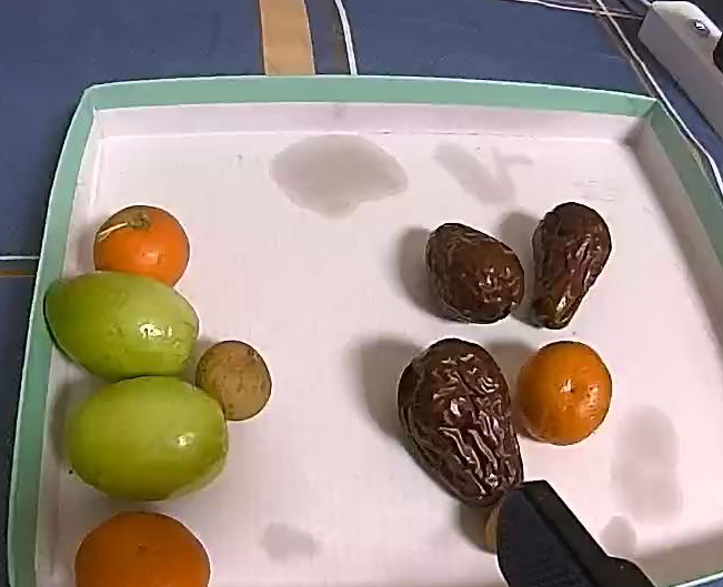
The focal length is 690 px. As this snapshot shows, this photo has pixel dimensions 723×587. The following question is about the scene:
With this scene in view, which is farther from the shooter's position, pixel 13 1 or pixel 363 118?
pixel 13 1

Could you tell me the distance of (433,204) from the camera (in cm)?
30.1

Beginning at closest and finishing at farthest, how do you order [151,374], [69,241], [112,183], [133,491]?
[133,491] → [151,374] → [69,241] → [112,183]

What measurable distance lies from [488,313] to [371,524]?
8.7 cm

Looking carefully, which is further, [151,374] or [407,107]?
[407,107]

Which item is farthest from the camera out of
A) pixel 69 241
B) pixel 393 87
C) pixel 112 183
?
pixel 393 87

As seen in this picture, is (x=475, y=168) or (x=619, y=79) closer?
(x=475, y=168)

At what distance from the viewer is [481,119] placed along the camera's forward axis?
32.6 centimetres

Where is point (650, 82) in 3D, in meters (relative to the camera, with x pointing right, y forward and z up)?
(0.190, 0.395, 0.131)

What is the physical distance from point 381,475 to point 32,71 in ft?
0.886

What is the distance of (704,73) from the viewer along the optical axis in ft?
1.239

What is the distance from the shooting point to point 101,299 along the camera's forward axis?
209 mm

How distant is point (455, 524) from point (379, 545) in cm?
2.8

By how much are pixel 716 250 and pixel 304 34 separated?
9.42 inches

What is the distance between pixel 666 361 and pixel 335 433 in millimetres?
148

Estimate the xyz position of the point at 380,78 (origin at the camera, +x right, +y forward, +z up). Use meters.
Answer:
(0.011, 0.302, 0.098)

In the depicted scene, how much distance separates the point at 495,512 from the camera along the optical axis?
21.4 centimetres

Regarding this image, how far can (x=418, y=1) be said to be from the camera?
39.5 cm

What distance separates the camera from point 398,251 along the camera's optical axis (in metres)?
0.282

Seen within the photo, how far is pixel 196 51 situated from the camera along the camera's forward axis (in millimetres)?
336

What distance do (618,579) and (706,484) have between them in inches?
7.76

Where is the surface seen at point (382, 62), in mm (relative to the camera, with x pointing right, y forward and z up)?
(14, 347, 121)

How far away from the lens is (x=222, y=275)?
0.263 meters
